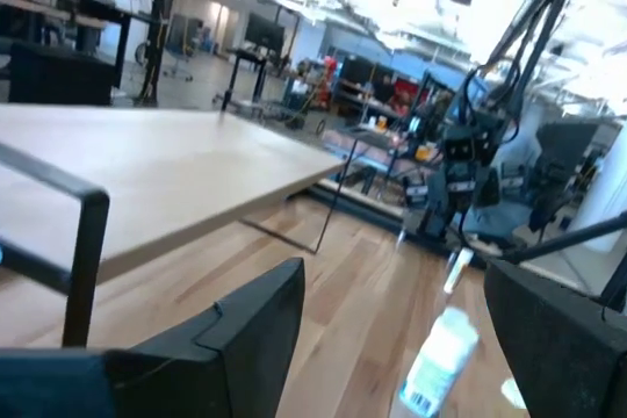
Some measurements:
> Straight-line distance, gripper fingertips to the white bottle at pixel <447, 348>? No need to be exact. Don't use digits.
Twenty-four centimetres
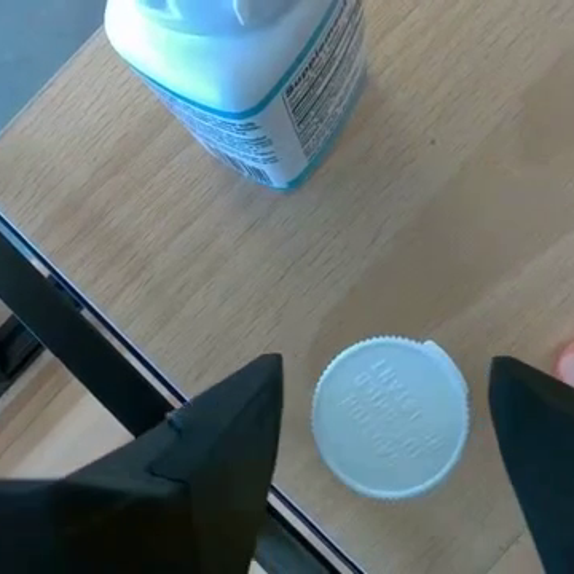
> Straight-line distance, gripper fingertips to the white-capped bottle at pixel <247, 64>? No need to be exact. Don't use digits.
Seven centimetres
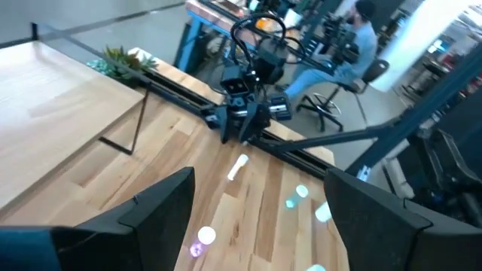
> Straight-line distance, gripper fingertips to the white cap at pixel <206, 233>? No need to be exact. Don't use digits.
Thirty centimetres
